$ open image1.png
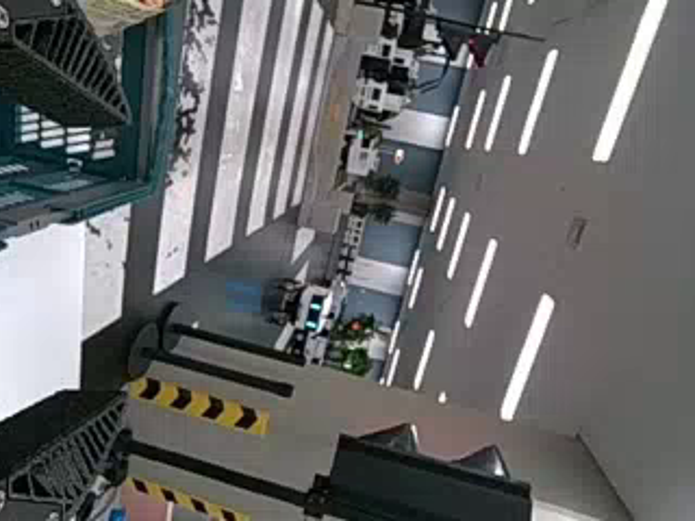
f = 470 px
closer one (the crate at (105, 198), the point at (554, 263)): crate at (105, 198)
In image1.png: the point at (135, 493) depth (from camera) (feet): 9
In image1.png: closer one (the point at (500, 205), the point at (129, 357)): point at (129, 357)
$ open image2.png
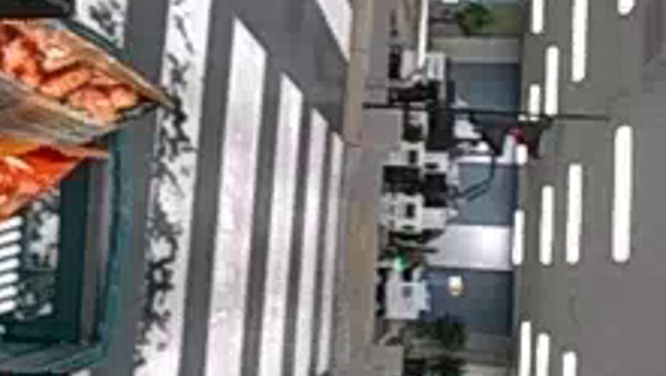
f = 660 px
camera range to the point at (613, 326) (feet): 20
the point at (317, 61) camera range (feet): 17
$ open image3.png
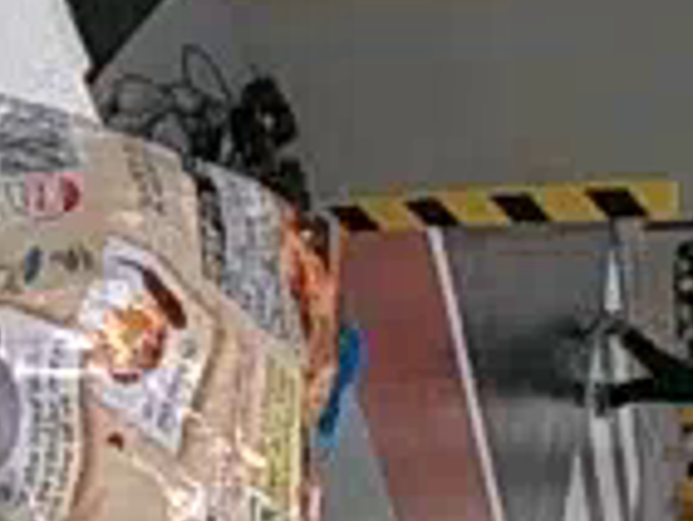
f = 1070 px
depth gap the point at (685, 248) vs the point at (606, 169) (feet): 20
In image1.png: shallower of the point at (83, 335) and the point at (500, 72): point at (83, 335)
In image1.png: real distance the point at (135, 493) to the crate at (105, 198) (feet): 10
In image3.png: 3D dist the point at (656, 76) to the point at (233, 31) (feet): 3
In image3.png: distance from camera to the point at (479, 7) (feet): 7
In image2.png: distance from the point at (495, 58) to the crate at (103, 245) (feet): 50
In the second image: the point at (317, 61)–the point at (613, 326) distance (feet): 12
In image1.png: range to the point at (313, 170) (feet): 22
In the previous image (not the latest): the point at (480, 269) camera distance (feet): 47
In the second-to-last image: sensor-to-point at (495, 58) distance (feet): 48
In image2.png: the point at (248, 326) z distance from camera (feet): 12
